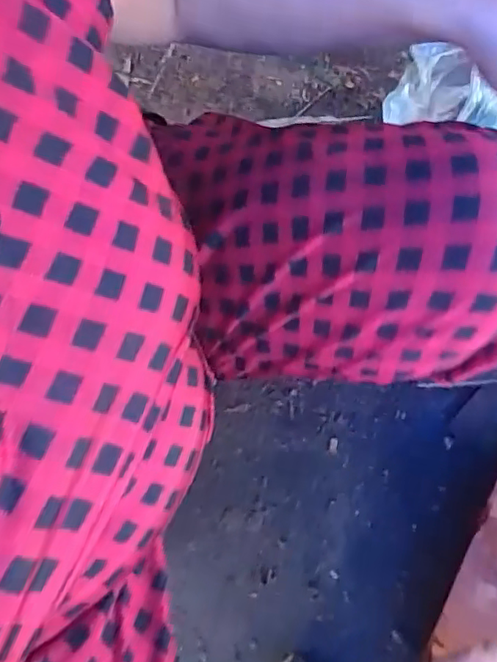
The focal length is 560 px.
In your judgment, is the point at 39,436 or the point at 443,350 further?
the point at 443,350

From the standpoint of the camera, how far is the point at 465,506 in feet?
1.996

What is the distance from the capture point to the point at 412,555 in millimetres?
632

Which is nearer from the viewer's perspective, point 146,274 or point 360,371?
point 146,274

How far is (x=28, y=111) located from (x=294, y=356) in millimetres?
194

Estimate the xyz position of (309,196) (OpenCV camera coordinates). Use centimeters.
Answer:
(3.3, -7.0, 27.9)

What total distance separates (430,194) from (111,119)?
0.457 feet

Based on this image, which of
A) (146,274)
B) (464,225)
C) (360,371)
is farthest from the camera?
(360,371)

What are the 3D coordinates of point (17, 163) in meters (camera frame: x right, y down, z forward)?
(-0.077, -0.062, 0.212)

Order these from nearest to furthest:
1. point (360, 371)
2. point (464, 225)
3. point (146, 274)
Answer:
point (464, 225)
point (146, 274)
point (360, 371)

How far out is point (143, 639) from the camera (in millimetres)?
429

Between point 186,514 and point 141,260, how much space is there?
49.6 cm

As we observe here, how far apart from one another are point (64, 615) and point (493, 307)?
289mm

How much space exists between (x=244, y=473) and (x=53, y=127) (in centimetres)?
52.8

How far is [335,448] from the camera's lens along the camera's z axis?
2.170 ft

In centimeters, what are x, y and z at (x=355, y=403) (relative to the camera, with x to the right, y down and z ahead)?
(12.9, 7.3, 65.9)

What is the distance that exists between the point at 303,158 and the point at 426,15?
10.8 cm

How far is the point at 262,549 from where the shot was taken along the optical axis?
27.06 inches

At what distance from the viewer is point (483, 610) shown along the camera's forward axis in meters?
0.552

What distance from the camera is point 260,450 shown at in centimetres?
68.5

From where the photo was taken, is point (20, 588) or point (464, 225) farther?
point (20, 588)

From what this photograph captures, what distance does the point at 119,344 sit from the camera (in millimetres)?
257

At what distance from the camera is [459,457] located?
0.614 meters
